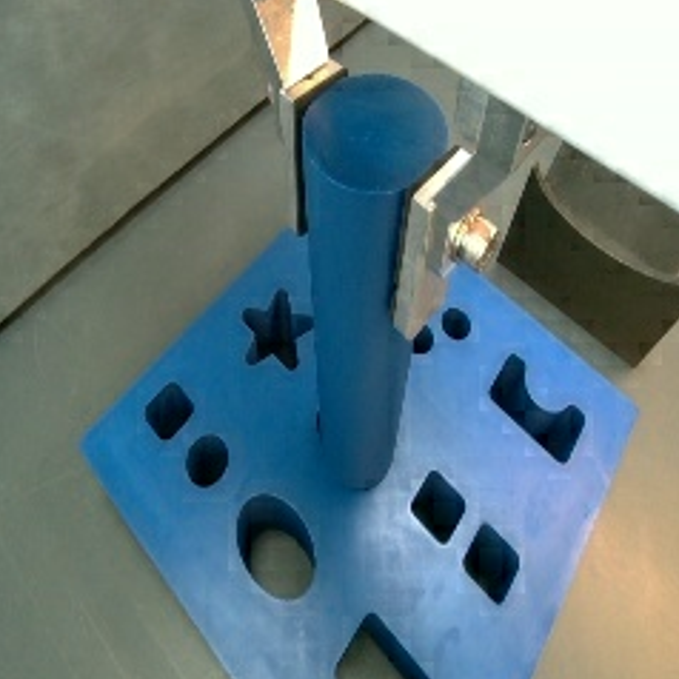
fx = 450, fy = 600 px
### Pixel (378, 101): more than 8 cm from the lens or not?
yes

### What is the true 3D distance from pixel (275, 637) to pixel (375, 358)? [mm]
117 mm

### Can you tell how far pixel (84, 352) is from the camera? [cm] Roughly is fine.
32 cm

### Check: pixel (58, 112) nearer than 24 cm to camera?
no

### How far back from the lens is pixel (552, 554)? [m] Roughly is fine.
0.23 m

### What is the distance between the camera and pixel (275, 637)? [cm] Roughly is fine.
20 cm

